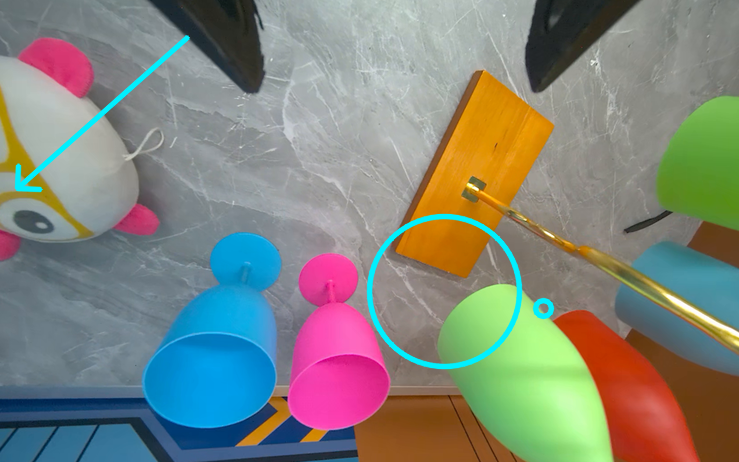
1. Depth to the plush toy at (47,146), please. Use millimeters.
Close to 228 mm.
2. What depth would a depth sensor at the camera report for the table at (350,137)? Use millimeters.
Approximately 337 mm.
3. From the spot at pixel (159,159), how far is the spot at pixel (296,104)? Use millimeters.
I'd say 138 mm.
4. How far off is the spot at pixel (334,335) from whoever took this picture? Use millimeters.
Looks like 245 mm.
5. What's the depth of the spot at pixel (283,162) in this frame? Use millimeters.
Looks like 333 mm.
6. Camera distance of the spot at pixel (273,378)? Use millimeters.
The depth is 228 mm.
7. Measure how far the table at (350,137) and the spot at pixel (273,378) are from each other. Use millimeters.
About 232 mm, straight-line.
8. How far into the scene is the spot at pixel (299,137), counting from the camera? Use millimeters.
The camera is 327 mm from the spot at pixel (299,137).
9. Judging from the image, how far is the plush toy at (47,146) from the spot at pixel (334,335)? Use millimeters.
Close to 231 mm.
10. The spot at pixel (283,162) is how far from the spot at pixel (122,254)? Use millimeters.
Around 188 mm, point to point.
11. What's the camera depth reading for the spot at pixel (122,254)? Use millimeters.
About 336 mm.
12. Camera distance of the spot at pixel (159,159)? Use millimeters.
I'd say 311 mm.
